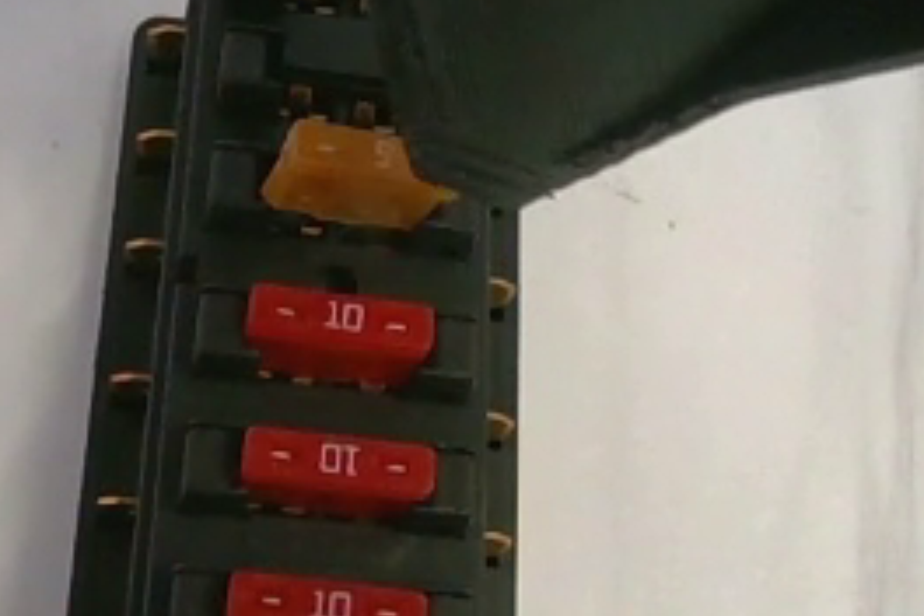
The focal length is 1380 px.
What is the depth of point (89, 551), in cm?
15.7
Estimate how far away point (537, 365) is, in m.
0.183
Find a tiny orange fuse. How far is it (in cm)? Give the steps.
Pixel: (341, 173)
Edges: (351, 222), (371, 130)
Size in the image = √((371 - 351)² + (222 - 130)²) = 94 px
True size ≈ 1.0 cm
Depth = focal length × true size / size in the image = 1380 × 1.0 / 94 = 14.7 cm
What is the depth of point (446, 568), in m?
0.143
